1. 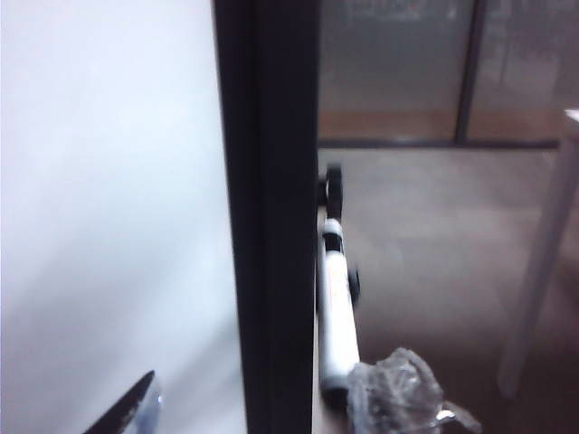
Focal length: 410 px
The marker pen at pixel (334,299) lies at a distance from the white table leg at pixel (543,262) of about 1.0 meters.
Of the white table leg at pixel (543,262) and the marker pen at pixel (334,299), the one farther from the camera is the white table leg.
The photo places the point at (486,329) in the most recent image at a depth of 1.4 meters.
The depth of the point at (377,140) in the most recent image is 2.6 meters.
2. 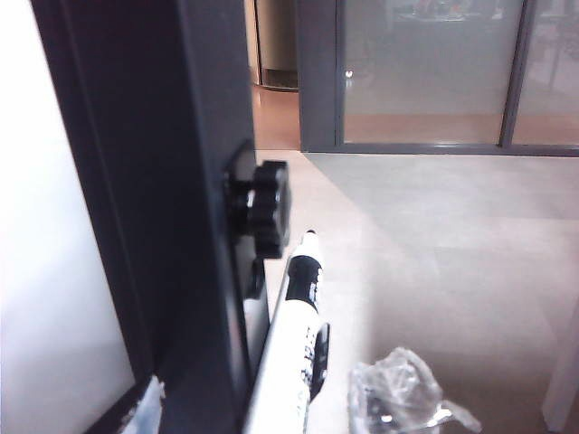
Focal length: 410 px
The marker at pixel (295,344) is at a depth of 0.1 meters.
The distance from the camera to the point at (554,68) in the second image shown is 2.2 meters.
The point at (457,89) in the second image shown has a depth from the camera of 2.3 meters.
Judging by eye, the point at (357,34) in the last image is 2.1 meters from the camera.
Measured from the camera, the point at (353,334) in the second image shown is 1.3 meters away.
